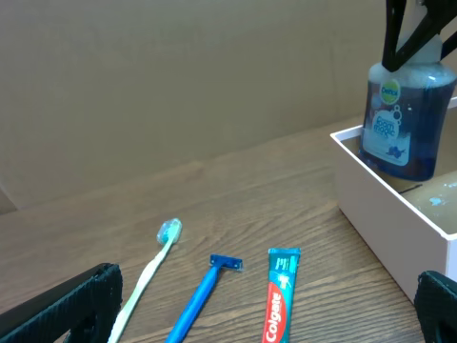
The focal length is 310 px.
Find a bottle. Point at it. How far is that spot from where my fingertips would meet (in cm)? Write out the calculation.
Where the fingertips would meet: at (265, 282), depth ≈ 9.5 cm
Bottle: at (409, 91), depth ≈ 25.6 cm
Forward = object depth - fingertip depth = 25.6 - 9.5 = 16.1 cm
Right of the fingertips ≈ 11.9 cm
Down from the fingertips ≈ -10.1 cm
Straight-line distance = √(forward² + right² + down²) = √(16.1² + 11.9² + (-10.1)²) = 22.4 cm
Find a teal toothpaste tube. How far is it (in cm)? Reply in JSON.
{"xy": [284, 257], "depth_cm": 33.1}
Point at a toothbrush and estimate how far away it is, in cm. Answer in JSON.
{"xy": [168, 234], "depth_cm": 40.9}
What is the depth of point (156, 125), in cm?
56.7
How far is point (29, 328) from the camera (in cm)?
6.0
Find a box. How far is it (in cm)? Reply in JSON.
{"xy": [424, 232], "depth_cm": 20.8}
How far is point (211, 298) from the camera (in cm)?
31.5
